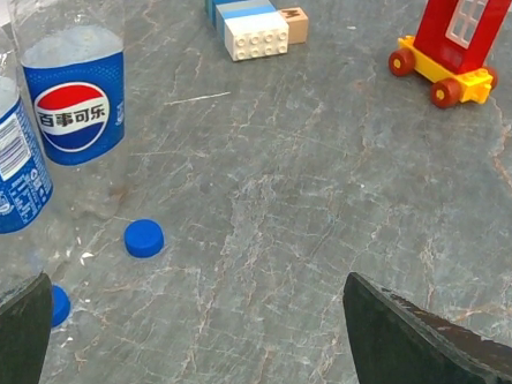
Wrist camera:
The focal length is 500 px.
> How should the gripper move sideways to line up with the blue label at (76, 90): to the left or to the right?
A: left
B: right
A
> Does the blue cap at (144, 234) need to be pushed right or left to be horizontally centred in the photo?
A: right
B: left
A
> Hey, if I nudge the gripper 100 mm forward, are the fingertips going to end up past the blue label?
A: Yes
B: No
B
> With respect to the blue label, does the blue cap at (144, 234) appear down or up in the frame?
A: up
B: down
B
